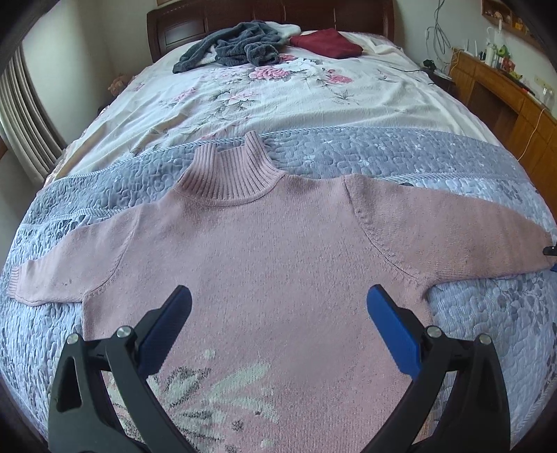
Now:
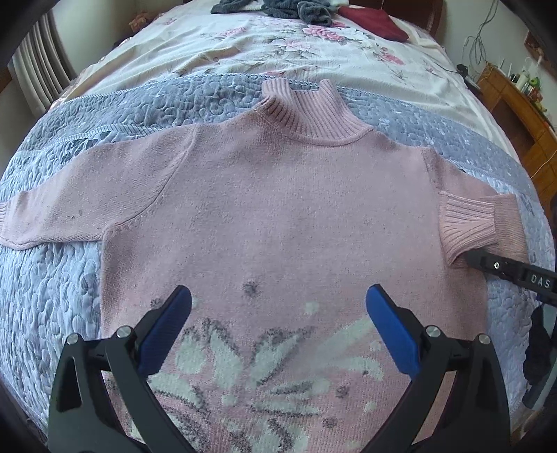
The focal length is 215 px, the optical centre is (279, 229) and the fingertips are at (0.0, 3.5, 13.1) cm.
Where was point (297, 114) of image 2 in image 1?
[213, 180]
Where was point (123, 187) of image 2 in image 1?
[95, 262]
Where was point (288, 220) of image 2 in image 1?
[198, 282]
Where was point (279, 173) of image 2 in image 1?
[198, 240]
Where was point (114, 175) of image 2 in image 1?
[89, 252]
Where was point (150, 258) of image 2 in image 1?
[111, 314]
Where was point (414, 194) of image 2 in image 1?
[328, 234]
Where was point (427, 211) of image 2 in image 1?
[346, 249]
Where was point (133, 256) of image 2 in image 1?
[101, 313]
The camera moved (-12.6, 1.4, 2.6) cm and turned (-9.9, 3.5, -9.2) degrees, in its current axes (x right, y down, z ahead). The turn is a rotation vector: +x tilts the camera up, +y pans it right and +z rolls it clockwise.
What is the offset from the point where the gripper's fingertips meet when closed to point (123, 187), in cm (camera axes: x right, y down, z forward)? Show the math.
In image 1: (95, 262)
Lens distortion: too large to triangulate
Depth ≈ 20.2 cm
Right of the camera ≈ -18.7 cm
Down from the camera ≈ -5.0 cm
Offset = (right, down, depth) − fingertips = (-18.7, -5.0, 20.2) − (0.0, 3.5, 13.1) = (-18.7, -8.5, 7.1) cm
Is that point where the fingertips would close? no
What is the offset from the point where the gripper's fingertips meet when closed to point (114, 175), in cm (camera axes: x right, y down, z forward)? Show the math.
In image 1: (89, 252)
Lens distortion: too large to triangulate
Depth ≈ 20.6 cm
Right of the camera ≈ -21.1 cm
Down from the camera ≈ -6.8 cm
Offset = (right, down, depth) − fingertips = (-21.1, -6.8, 20.6) − (0.0, 3.5, 13.1) = (-21.1, -10.3, 7.5) cm
Is that point where the fingertips would close? no
